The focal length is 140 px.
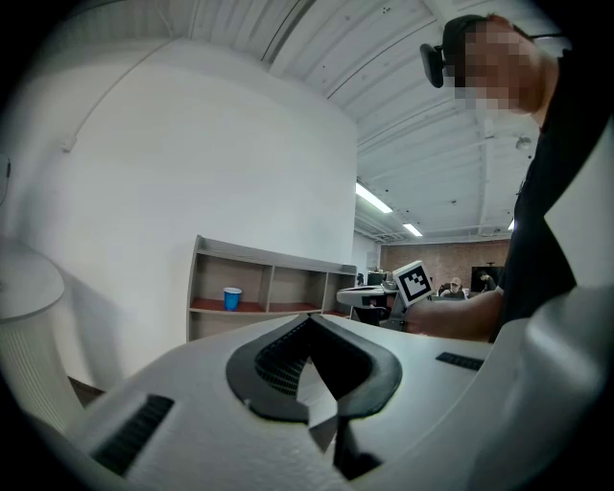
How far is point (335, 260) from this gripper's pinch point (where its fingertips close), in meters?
0.898

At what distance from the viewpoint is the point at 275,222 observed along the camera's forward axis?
0.754 meters

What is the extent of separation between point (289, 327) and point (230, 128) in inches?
37.85

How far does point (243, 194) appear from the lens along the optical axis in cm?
66.2

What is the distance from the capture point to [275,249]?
75.0 centimetres

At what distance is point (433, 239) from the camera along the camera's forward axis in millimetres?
4221

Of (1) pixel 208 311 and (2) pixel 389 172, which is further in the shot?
(2) pixel 389 172

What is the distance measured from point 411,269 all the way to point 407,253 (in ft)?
19.306

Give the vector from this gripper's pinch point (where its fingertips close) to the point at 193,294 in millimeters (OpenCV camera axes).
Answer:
(-467, 153, 367)

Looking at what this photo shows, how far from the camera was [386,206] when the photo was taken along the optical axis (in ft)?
7.534

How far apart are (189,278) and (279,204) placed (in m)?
0.553

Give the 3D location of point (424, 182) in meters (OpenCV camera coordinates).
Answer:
(2.031, -1.065, 1.997)

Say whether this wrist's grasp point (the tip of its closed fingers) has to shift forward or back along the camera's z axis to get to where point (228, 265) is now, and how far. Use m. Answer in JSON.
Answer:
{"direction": "forward", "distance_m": 0.508}

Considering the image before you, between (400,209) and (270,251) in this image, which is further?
(400,209)

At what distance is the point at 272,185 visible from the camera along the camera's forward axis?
0.750 meters

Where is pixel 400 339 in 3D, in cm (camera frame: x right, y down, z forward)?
(5.2, 5.3, 6.4)

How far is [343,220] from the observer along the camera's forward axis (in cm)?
105.2

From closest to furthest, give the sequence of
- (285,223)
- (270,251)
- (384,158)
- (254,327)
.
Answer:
(254,327) → (270,251) → (285,223) → (384,158)

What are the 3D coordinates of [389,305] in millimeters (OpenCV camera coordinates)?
(162, 122, 252)

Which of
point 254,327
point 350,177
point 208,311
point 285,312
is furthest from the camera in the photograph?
point 350,177

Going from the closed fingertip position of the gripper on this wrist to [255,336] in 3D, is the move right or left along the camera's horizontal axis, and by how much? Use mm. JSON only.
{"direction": "left", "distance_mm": 39}

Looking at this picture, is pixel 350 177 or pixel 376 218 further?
pixel 376 218

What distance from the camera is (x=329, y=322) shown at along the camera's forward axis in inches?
3.69

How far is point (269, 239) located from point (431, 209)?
3762 mm

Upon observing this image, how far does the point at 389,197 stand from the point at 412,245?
3.217 metres

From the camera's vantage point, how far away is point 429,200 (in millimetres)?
2442

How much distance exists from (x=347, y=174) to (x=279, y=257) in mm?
894
